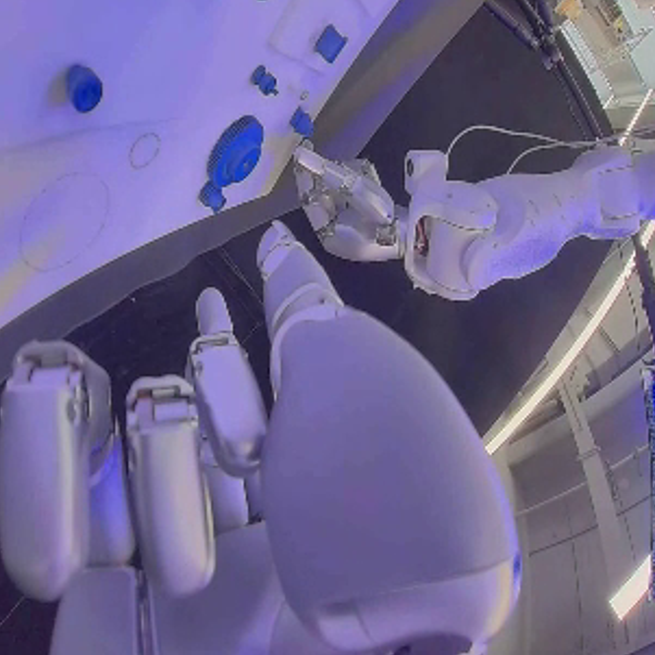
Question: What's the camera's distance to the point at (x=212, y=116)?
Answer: About 19.2cm

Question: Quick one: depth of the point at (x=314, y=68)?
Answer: About 24.2cm

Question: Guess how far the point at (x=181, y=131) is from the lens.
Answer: About 17.6cm

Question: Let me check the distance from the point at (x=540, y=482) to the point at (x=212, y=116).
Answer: About 306.2cm

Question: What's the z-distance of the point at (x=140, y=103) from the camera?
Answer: About 12.3cm

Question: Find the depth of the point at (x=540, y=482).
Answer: About 212.9cm

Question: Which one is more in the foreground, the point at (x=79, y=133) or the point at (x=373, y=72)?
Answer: The point at (x=79, y=133)

